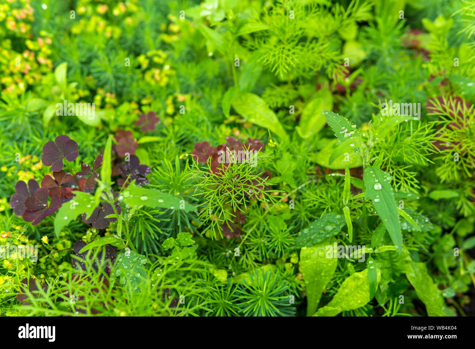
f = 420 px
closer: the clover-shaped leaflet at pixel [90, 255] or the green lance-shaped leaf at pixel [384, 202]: green lance-shaped leaf
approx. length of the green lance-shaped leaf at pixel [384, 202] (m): 0.05
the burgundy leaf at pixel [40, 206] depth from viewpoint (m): 0.26
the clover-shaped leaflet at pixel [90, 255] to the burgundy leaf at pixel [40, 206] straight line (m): 0.04
